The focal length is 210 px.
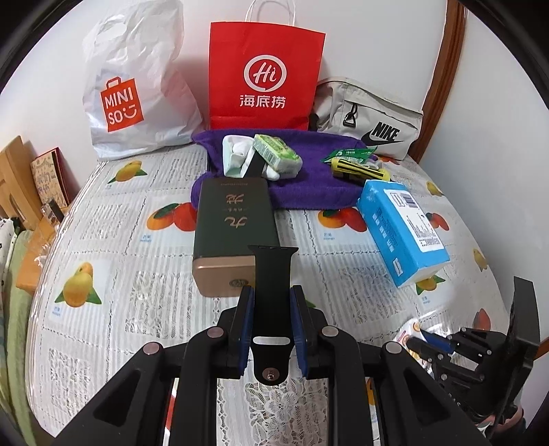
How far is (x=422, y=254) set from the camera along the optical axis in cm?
21.1

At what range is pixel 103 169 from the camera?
1.072 ft

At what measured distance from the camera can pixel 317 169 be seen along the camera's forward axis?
0.380 metres

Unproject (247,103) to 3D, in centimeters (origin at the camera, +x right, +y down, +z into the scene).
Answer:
(-4.9, -28.4, 37.8)

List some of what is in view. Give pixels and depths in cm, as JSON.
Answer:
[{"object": "blue tissue pack", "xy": [401, 226], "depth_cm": 23.5}, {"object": "fruit-print cover", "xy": [137, 274], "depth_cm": 20.8}, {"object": "beige Nike bag", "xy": [370, 116], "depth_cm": 40.9}, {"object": "red paper bag", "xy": [264, 75], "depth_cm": 33.0}, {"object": "white Miniso bag", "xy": [133, 92], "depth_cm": 23.5}, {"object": "purple towel", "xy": [308, 178], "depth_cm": 35.6}]

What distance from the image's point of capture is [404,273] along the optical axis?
8.91 inches

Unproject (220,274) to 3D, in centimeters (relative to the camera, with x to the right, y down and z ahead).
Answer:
(-4.3, 3.1, 17.6)

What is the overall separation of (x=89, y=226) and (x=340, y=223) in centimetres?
39.0

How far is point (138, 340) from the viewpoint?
0.534 ft

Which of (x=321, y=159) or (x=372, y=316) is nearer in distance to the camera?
(x=372, y=316)

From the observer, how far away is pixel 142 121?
286mm

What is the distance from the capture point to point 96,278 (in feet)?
0.631

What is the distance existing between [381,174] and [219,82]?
1.162ft

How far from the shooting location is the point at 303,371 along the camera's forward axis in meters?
0.069

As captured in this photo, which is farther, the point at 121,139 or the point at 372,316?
the point at 121,139

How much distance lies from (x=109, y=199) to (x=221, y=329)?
0.334 m

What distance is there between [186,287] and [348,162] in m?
0.303

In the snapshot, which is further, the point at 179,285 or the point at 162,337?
the point at 179,285
